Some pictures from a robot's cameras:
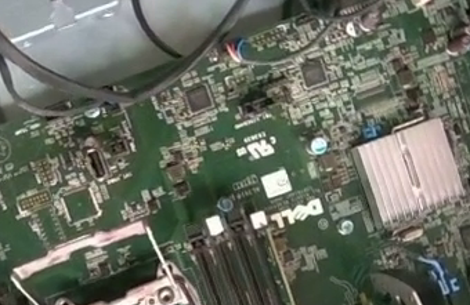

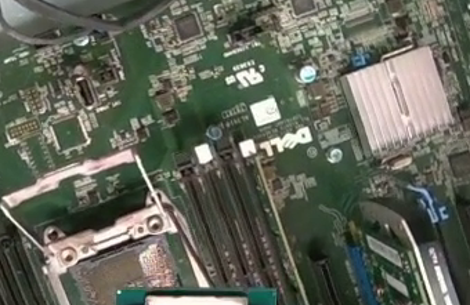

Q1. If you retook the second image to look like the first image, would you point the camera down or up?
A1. up

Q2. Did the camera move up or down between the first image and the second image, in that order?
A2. down

